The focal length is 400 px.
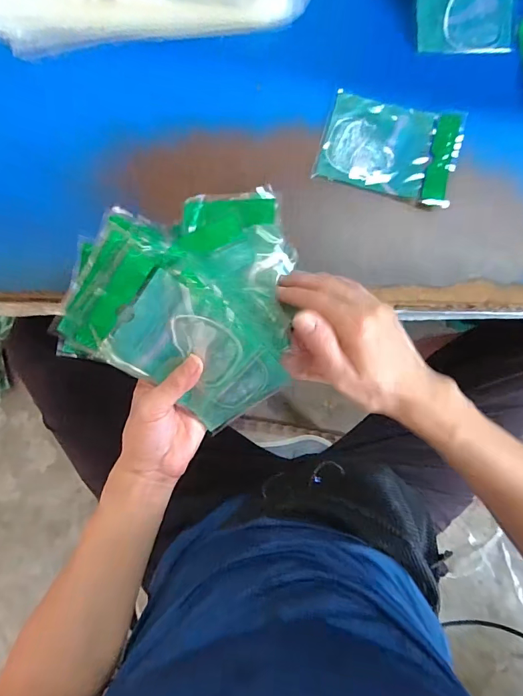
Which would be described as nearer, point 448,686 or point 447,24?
point 448,686

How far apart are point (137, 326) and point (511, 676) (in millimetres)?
1270

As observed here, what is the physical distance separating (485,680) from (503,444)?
3.537 feet

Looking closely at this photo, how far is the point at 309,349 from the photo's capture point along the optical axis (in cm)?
31.7

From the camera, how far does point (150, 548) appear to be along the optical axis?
38.8 cm

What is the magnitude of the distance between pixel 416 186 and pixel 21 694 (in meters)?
0.576

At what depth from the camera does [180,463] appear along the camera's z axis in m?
0.381

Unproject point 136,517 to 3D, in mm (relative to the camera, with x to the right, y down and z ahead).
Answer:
(-114, 155, 368)

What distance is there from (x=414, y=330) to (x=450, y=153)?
51.3 cm

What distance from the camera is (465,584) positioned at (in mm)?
1061

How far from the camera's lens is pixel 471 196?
40.1cm

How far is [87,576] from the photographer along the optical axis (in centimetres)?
35.7

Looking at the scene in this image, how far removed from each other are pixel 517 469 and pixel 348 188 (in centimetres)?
29.7

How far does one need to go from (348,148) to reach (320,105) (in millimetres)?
54

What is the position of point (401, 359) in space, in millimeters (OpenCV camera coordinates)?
(114, 10, 327)

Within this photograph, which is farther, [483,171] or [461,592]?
[461,592]

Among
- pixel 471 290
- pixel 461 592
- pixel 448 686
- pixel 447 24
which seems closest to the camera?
pixel 448 686

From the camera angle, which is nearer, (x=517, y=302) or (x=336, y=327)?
(x=336, y=327)

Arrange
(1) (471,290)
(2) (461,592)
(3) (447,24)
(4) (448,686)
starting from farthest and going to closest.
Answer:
(2) (461,592)
(3) (447,24)
(1) (471,290)
(4) (448,686)

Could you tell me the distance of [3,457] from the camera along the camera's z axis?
1088 millimetres

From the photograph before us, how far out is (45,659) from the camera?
1.113 ft

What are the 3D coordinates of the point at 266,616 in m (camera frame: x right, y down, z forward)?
(0.004, 0.207, 0.309)

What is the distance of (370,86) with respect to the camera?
1.397 feet
